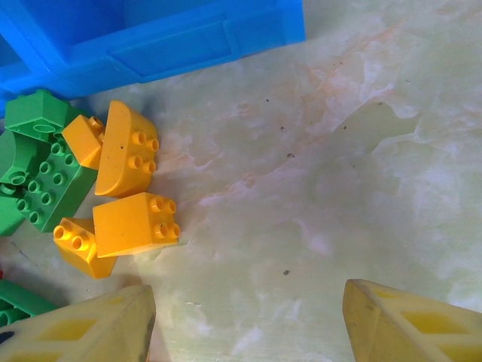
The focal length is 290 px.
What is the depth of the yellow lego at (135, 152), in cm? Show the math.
Actual size ≈ 3.4 cm
Opposite edges: (103, 147), (154, 155)
Size in the image = √((154 − 103)² + (155 − 147)²) = 52 px
Distance = focal length × actual size / size in the image = 290 × 3.4 / 52 = 19.0 cm
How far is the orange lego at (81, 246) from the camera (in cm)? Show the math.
Actual size ≈ 4.7 cm
Opposite edges: (64, 218), (101, 277)
Size in the image = √((101 − 64)² + (277 − 218)²) = 70 px
Distance = focal length × actual size / size in the image = 290 × 4.7 / 70 = 19.5 cm
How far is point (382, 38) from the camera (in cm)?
18.4
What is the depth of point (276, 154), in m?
0.19
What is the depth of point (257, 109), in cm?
19.8
